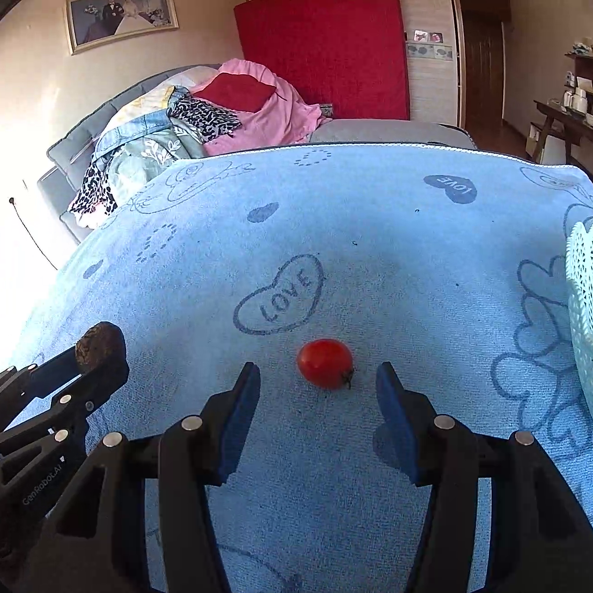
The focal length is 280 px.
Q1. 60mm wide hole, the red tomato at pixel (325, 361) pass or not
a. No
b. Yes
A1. b

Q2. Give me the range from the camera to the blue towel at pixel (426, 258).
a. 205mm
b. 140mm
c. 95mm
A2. a

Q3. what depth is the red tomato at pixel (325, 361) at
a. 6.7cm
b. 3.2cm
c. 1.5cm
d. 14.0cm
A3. d

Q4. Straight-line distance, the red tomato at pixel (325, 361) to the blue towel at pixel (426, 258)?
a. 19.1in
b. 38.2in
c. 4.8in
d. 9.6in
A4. c

